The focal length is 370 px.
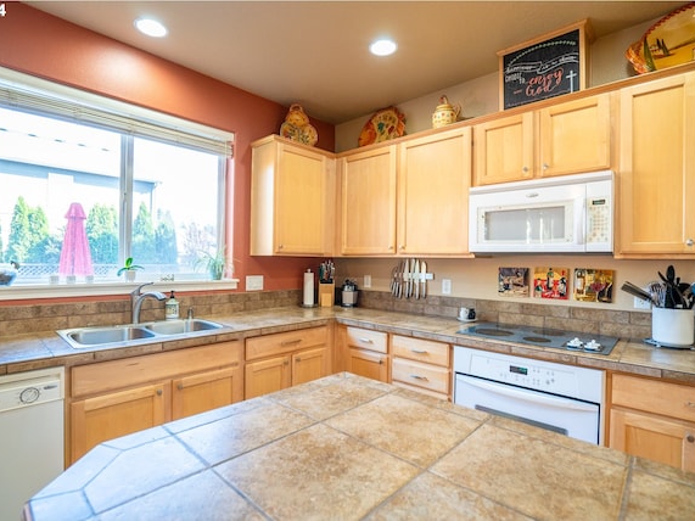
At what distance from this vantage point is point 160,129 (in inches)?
98.2

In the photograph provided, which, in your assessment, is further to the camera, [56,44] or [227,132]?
[227,132]

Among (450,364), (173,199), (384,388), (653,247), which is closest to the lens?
(384,388)

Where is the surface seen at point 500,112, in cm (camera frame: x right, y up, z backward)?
(94, 91, -231)

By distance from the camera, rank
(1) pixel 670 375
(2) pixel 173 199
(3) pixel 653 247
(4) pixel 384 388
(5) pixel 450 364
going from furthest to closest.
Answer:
(2) pixel 173 199 > (5) pixel 450 364 > (3) pixel 653 247 > (1) pixel 670 375 > (4) pixel 384 388

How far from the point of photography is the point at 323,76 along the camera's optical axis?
8.78ft

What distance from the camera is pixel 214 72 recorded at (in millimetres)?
2628

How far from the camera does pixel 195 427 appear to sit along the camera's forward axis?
93 cm

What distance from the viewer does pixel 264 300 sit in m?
3.05

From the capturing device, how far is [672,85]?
180 cm

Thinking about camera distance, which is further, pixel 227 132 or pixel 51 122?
pixel 227 132

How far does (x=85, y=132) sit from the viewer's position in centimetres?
224

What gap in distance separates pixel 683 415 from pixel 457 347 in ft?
3.19

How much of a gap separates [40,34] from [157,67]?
1.99ft

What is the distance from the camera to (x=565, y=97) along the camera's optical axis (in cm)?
208

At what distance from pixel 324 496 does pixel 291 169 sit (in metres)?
2.53

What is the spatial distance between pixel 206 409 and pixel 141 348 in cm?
53

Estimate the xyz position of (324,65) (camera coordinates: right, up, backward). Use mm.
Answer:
(-159, 1327, -2530)

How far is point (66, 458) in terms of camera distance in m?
1.56

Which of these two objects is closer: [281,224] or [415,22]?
[415,22]

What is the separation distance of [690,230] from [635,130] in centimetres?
54

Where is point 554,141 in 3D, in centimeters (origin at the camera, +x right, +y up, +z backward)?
(116, 67, -212)

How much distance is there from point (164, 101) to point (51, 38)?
63 centimetres
